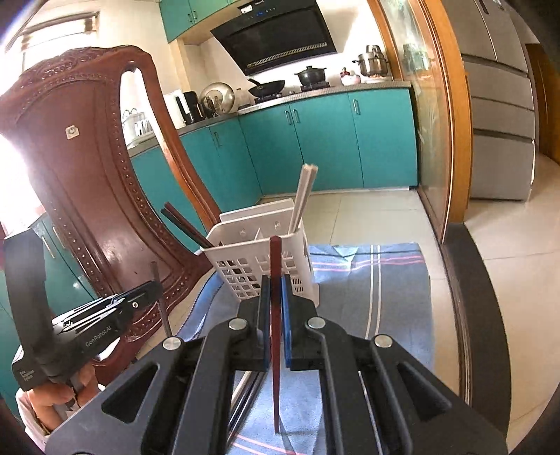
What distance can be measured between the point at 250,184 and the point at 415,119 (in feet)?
4.328

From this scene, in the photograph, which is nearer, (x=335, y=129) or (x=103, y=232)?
(x=103, y=232)

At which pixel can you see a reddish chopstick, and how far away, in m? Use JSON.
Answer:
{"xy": [275, 266], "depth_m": 0.116}

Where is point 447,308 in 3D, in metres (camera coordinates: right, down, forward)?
(0.653, 0.314, 0.587)

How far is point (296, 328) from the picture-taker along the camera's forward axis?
77mm

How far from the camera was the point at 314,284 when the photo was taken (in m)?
0.332

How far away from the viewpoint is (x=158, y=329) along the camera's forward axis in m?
0.314

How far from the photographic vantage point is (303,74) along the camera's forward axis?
1.339 metres

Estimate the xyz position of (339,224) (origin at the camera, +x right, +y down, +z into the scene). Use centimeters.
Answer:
(37.6, -1.6, 126.6)

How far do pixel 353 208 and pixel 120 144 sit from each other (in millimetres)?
1337

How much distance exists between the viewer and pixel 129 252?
27.8 centimetres

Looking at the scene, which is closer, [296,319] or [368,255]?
[296,319]

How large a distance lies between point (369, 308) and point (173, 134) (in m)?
0.454

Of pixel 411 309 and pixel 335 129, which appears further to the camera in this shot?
pixel 335 129

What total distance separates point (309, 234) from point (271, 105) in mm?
934

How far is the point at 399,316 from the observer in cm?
25.0

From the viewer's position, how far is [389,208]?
4.103 feet

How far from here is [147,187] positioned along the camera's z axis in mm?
855
